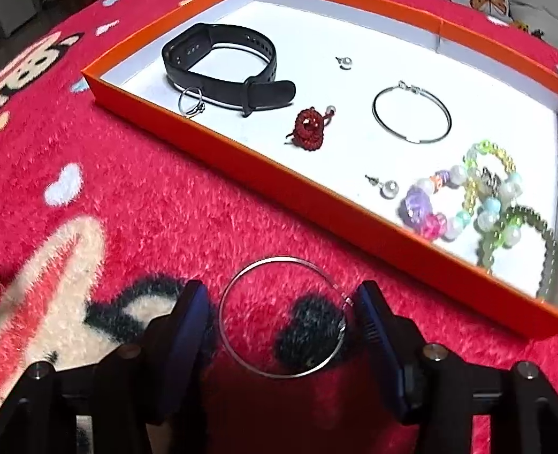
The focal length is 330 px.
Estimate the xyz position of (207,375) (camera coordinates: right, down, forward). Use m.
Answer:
(-0.025, 0.053, 0.107)

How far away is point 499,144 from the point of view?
15.1cm

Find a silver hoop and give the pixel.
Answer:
(285, 319)

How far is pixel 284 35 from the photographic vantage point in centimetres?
21.3

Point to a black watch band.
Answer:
[226, 70]

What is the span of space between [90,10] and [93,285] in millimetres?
409

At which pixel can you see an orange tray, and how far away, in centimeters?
(338, 209), 11.3 centimeters

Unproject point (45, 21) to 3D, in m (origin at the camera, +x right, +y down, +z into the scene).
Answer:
(-2.465, -2.078, 2.259)

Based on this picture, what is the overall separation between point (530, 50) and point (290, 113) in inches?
10.80

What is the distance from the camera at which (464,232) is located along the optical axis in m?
0.13

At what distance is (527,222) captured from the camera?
12.6 cm

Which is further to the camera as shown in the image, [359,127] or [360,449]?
[359,127]

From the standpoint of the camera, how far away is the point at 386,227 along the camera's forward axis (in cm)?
10.3

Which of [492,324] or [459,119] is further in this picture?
[459,119]

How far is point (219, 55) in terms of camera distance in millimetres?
204

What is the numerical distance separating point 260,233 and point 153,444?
0.09 meters

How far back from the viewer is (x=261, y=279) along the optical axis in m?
0.13

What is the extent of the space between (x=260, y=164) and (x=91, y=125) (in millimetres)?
137

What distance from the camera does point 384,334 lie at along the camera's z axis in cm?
8.7
